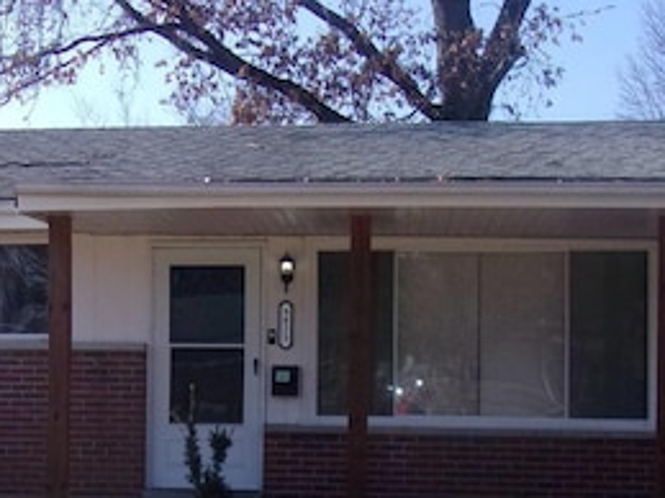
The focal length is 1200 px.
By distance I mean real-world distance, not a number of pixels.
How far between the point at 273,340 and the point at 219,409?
793 mm

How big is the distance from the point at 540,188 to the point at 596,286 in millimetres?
2140

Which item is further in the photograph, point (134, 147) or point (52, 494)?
point (134, 147)

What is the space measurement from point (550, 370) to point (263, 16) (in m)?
12.8

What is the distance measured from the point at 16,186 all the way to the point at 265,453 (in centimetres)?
306

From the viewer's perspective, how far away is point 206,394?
10508mm

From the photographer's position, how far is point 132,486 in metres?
10.3

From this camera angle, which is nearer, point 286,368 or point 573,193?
point 573,193

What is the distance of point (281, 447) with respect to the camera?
10155 mm

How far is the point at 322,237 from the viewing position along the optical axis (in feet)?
34.4

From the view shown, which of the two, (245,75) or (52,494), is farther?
(245,75)

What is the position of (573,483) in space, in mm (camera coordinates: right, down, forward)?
(2002, 1959, 10030)

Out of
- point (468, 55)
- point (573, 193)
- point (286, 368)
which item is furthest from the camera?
point (468, 55)

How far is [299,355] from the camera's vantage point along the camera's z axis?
10355 millimetres

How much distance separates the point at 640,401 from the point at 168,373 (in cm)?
404

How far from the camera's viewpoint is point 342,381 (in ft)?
34.0

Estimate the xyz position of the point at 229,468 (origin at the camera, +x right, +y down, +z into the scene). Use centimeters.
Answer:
(-90, 193, 1039)

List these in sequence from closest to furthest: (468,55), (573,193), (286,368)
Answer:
1. (573,193)
2. (286,368)
3. (468,55)

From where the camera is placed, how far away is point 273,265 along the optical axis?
1053cm

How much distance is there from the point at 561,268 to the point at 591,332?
1.97 ft

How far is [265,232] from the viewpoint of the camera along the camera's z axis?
10361mm

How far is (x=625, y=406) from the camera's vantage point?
1025 cm

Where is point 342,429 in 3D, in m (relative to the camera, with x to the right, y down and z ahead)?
(0.09, 1.54, 10.13)
